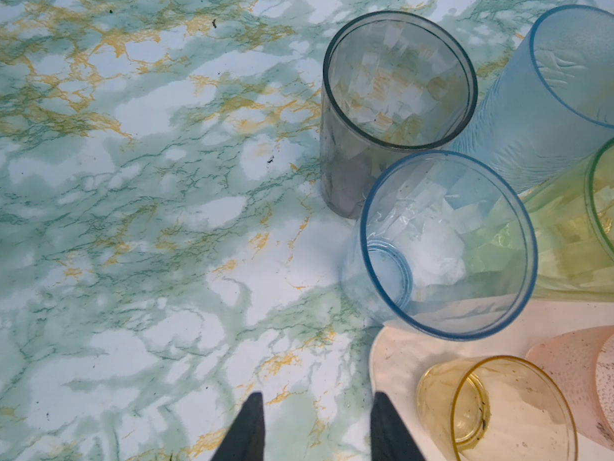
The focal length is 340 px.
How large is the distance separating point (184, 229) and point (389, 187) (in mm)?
188

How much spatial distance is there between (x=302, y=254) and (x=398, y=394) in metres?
0.127

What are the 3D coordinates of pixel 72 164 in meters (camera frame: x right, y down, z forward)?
(-0.203, -0.055, 0.297)

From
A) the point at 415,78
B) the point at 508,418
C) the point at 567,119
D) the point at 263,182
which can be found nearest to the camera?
the point at 567,119

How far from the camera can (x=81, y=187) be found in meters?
0.292

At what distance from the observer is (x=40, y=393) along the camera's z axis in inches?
9.92

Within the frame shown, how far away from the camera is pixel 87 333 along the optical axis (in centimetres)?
26.4

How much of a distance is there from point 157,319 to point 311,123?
208 mm

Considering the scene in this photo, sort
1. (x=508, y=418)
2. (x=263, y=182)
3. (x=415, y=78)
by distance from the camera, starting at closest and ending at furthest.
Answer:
(x=415, y=78), (x=508, y=418), (x=263, y=182)

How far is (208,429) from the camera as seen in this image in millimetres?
252

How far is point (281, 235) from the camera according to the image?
0.959 feet

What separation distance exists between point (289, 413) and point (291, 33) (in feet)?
1.097

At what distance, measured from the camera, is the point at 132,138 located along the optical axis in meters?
0.307

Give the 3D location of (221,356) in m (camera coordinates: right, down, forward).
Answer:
(-0.065, 0.090, 0.265)

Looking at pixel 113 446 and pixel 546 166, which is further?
pixel 113 446

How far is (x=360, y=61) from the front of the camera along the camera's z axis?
0.198 metres

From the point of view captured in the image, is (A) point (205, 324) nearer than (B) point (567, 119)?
No

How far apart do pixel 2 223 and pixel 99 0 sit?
0.226 m

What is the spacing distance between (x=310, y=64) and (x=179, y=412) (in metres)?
0.312

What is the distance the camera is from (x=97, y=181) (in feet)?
0.966

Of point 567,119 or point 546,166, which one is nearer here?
point 567,119

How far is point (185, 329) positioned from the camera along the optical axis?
26.8cm

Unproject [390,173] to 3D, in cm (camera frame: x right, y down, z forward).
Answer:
(4.1, -2.6, 15.9)
